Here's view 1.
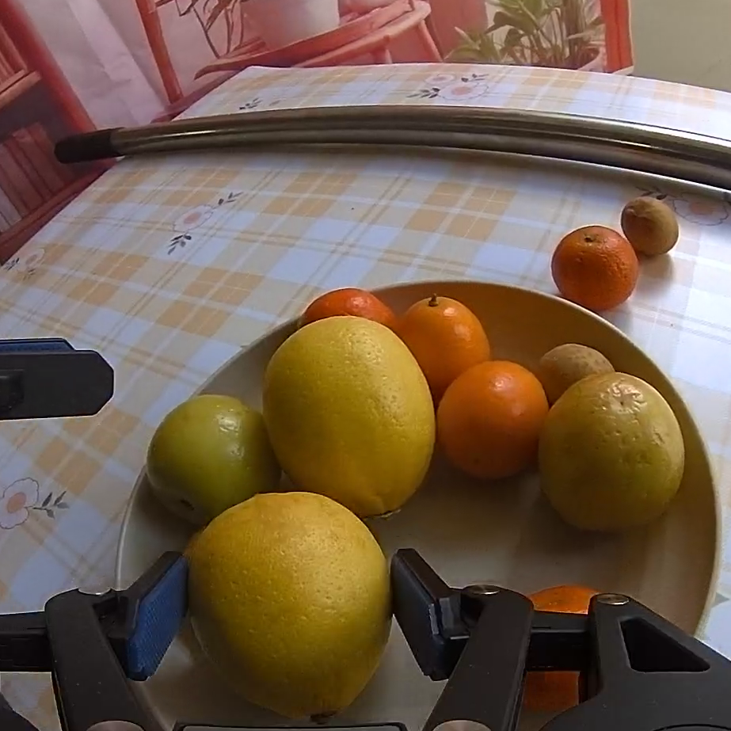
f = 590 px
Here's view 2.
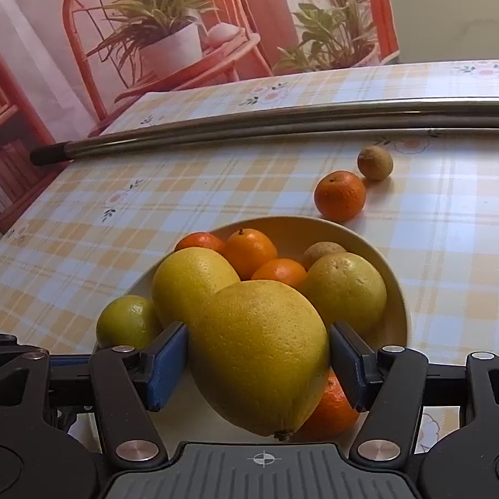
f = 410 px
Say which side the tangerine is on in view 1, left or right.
Right.

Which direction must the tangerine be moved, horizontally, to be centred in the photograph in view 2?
Left.

